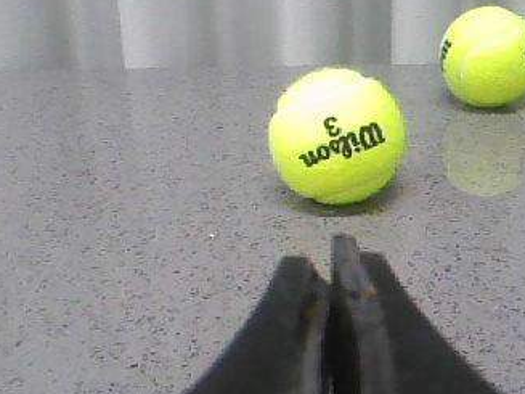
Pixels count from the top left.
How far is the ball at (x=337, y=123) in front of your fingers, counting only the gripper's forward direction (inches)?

9.5

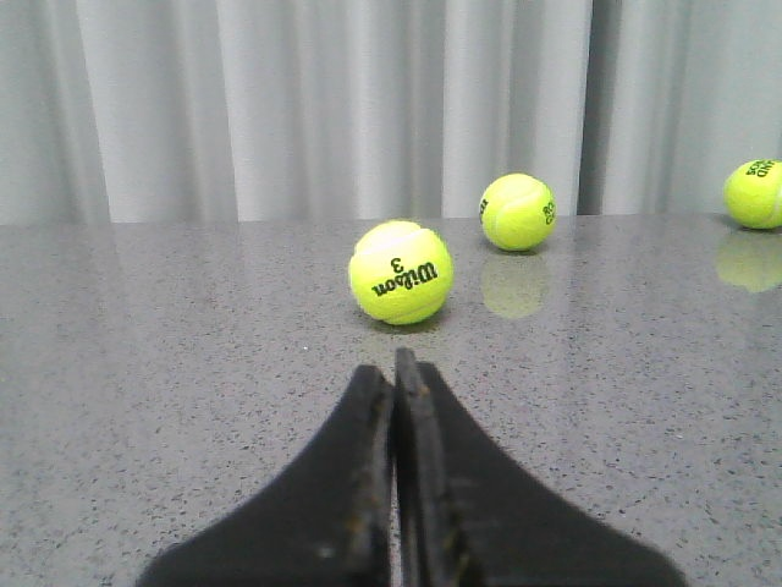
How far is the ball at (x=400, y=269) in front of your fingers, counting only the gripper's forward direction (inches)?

9.4

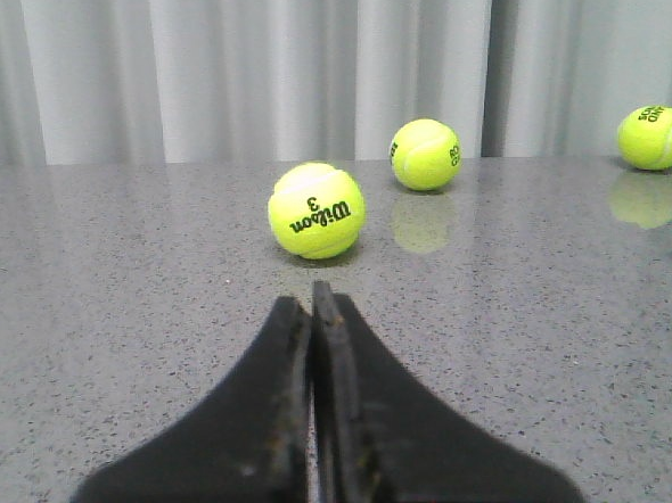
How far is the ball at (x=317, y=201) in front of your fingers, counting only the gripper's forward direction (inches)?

9.5

